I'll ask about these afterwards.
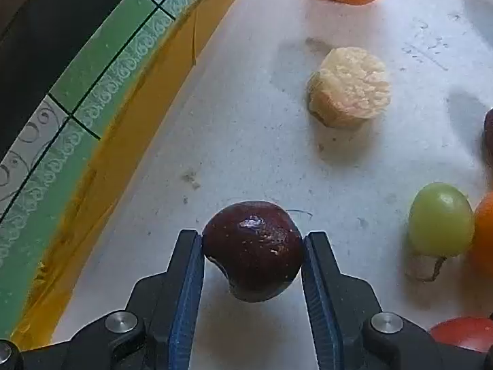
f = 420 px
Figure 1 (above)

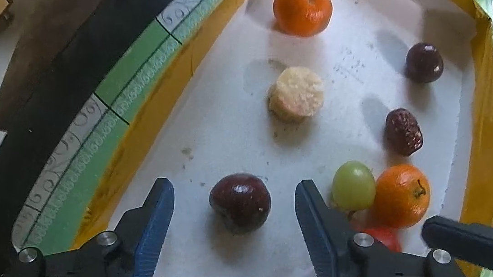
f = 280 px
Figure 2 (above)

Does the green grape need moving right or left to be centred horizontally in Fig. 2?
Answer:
left
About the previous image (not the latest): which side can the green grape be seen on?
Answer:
right
